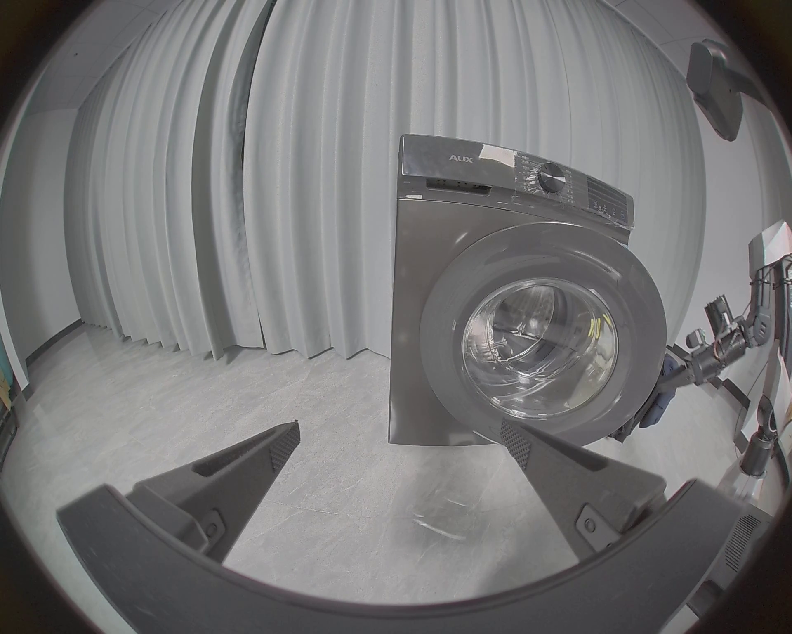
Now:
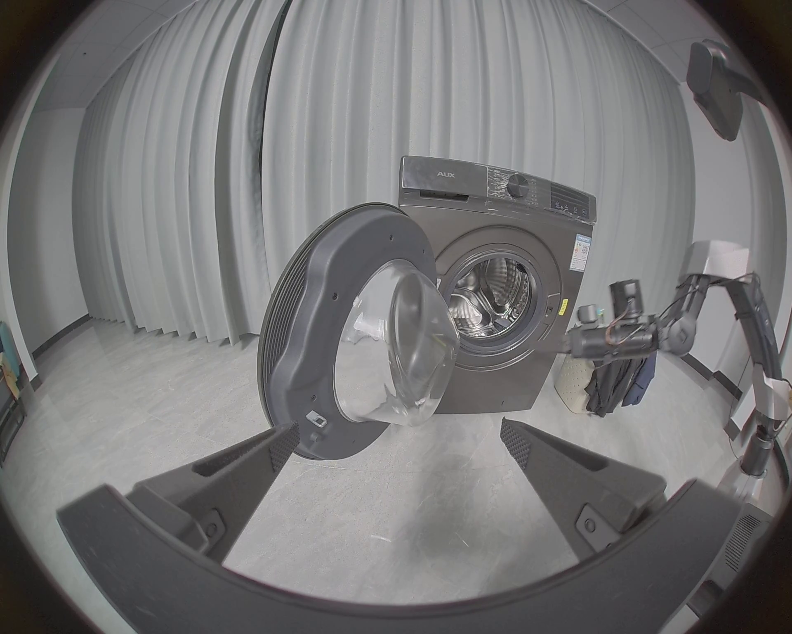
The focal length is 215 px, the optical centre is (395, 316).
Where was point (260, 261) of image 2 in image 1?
[244, 268]
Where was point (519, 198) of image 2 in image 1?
[552, 194]
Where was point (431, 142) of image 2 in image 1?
[435, 131]
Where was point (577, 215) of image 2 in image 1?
[615, 218]
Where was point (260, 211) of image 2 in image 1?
[243, 212]
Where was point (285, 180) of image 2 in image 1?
[269, 176]
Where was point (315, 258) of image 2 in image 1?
moved
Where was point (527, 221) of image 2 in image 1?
[561, 223]
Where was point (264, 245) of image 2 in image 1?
[248, 250]
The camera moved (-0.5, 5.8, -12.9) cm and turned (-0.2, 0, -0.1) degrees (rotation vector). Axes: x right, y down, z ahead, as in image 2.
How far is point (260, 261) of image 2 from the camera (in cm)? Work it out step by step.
Match in image 1: (244, 268)
Lens distortion: too large to triangulate
Depth ≈ 101.7 cm
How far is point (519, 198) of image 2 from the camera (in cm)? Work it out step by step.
Match in image 1: (552, 194)
Lens distortion: too large to triangulate
Depth ≈ 45.6 cm
